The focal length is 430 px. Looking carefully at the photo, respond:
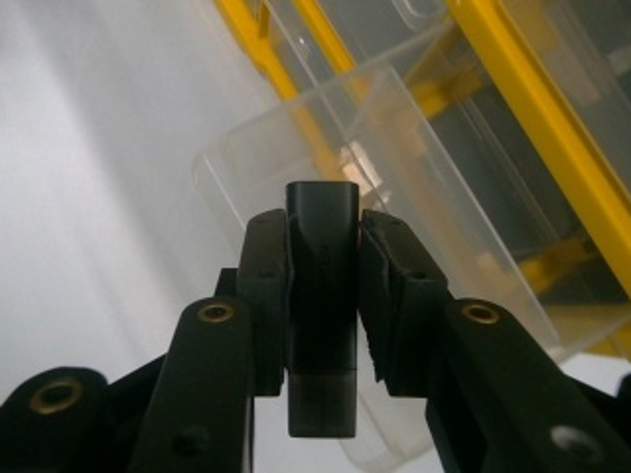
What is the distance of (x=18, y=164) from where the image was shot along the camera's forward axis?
0.305m

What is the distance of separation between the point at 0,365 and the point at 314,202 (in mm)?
302

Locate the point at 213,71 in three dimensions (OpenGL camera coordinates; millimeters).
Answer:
(-83, 135, -346)

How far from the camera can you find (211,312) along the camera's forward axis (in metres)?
0.073

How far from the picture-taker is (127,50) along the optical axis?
0.334 meters

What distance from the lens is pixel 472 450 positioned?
6.3 centimetres

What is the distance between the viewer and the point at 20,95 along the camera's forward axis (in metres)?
0.313

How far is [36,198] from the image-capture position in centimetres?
30.4

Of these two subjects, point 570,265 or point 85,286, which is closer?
point 570,265

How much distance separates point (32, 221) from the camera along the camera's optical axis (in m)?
0.301

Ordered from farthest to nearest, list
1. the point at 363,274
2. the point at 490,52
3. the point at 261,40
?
the point at 261,40 → the point at 490,52 → the point at 363,274

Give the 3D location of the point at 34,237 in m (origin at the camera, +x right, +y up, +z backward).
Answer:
(-0.206, -0.001, -0.300)

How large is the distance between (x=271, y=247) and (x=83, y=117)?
0.303m

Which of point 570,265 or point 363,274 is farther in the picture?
point 570,265

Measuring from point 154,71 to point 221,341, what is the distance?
33.0cm

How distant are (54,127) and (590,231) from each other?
0.345m

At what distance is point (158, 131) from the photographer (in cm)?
33.0
